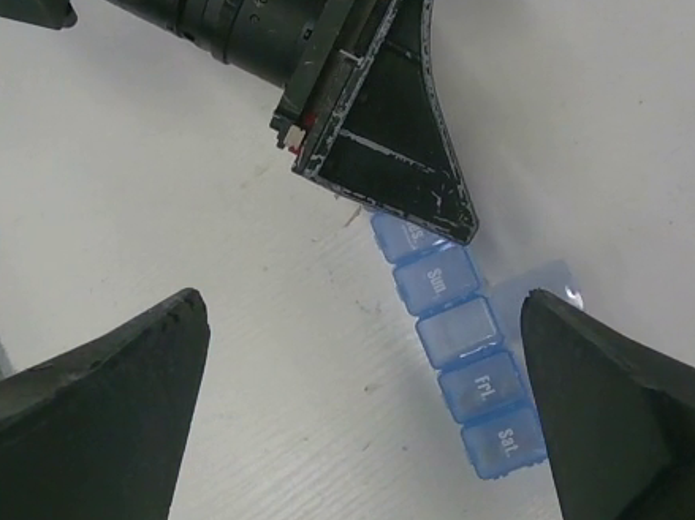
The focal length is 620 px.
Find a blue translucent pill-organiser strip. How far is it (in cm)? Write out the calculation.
Pixel: (437, 280)
Endpoints: (427, 351), (498, 321)
Size in the image = sqrt((498 - 427)^2 + (351 - 321)^2) = 77 px
Actual size ≈ 3.9 cm
Distance = focal length * actual size / size in the image = 620 * 3.9 / 77 = 31.4 cm
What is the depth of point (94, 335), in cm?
37.9
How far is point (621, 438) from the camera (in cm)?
9.6
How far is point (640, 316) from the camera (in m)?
0.316
